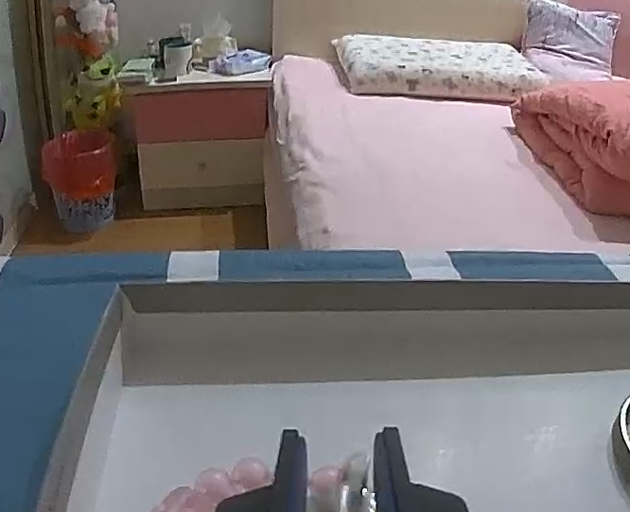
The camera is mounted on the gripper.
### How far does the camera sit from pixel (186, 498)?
about 0.175 metres

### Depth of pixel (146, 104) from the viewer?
about 1.762 metres

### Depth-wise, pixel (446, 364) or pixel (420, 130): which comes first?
pixel (446, 364)

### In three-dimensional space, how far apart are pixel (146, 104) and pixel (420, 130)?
about 0.882 metres

